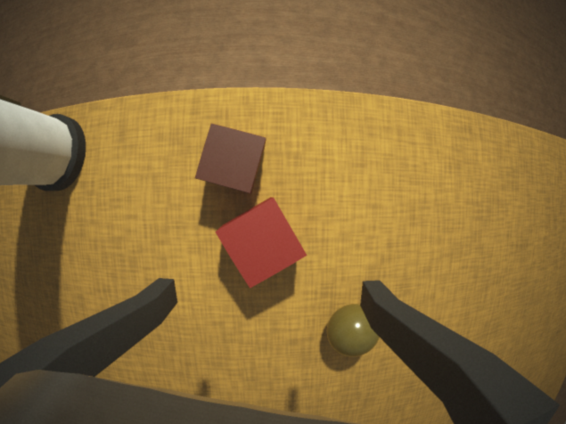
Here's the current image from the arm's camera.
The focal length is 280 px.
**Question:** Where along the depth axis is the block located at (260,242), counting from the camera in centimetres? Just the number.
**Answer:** 22.7

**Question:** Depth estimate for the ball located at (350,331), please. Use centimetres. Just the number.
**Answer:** 24.4

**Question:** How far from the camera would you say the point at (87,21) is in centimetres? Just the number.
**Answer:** 104.9

